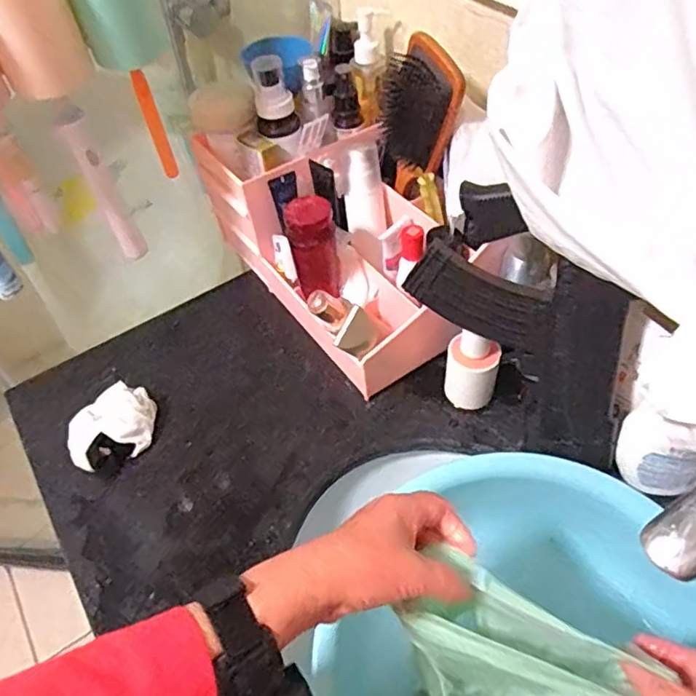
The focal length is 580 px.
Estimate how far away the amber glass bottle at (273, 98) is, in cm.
63.8
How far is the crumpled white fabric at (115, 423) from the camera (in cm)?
60.9
